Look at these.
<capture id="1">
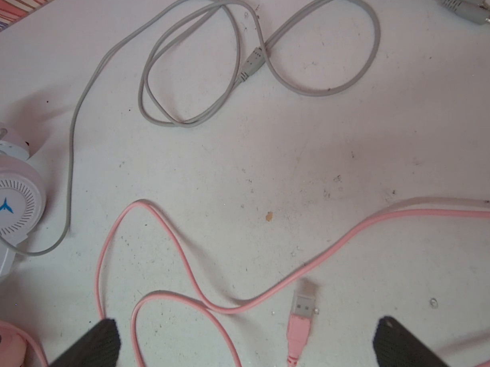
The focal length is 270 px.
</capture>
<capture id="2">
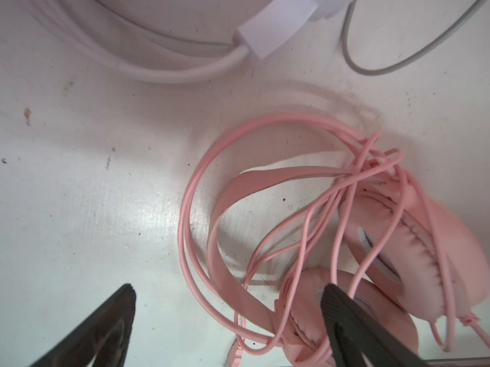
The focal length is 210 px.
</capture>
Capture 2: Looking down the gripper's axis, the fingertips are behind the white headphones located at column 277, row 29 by 0.066 metres.
